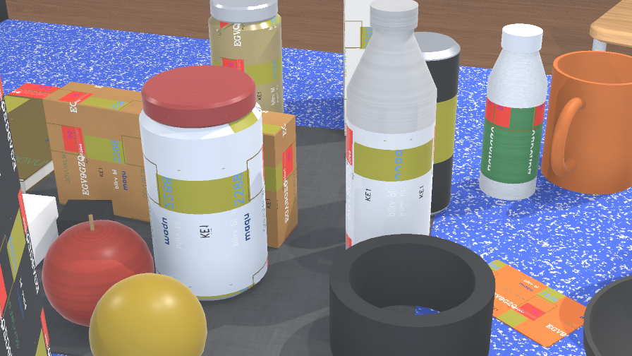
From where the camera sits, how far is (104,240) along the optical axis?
0.552 meters

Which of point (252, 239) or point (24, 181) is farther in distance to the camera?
point (24, 181)

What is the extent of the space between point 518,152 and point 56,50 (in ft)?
1.938

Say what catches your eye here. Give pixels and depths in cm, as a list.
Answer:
- mug [590,123]: 70.3 cm
- jar [205,179]: 55.3 cm
- bottle [514,116]: 68.8 cm

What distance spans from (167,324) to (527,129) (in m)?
0.339

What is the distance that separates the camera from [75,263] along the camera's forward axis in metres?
0.542

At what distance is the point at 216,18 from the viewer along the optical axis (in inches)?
31.63

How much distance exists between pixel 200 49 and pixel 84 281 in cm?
55.1

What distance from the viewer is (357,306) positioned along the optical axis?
51.3 cm

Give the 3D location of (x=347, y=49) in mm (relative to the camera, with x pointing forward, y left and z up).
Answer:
(789, -27, 112)

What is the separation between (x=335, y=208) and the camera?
710 mm

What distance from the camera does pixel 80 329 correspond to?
0.575 meters

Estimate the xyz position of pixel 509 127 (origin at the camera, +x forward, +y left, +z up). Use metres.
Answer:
(0.694, -0.149, 0.039)

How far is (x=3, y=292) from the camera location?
0.375m

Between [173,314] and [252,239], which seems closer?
[173,314]

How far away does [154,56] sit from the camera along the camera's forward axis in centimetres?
102.9

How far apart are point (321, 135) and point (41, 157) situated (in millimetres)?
249
